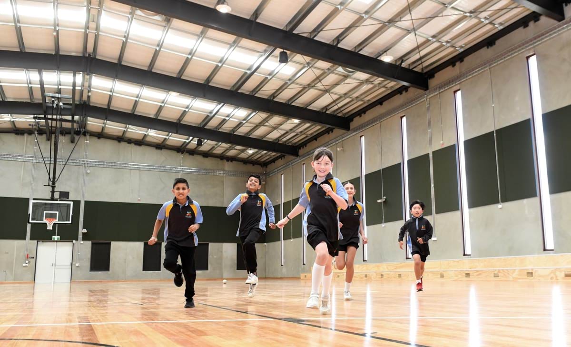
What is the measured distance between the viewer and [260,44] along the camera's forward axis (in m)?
19.8

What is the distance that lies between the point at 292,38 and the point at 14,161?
23.7 meters

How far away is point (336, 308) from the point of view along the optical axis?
638 cm

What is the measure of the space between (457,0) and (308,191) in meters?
12.9

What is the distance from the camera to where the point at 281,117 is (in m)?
27.9

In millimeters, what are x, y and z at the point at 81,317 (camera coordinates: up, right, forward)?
(-1664, -2354, 5434)

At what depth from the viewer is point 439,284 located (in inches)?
611

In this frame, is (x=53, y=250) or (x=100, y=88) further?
(x=53, y=250)

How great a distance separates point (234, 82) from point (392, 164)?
29.3 ft

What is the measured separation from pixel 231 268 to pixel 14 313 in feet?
101

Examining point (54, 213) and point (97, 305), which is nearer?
point (97, 305)

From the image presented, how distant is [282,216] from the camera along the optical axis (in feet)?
113

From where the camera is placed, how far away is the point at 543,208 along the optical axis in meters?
15.9

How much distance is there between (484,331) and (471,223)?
15814 mm

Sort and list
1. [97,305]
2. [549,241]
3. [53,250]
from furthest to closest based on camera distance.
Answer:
[53,250] > [549,241] > [97,305]

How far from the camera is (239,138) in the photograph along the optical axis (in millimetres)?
31547

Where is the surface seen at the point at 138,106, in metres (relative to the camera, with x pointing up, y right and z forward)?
(4.05, -8.92, 28.61)

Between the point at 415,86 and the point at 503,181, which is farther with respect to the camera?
the point at 415,86

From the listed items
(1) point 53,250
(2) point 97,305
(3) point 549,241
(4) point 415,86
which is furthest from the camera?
(1) point 53,250

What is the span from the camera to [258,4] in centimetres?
1695

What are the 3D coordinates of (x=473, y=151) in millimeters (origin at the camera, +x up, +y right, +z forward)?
(890, 7471, 18734)

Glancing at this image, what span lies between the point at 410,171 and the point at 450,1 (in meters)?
8.18

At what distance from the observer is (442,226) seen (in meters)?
19.8
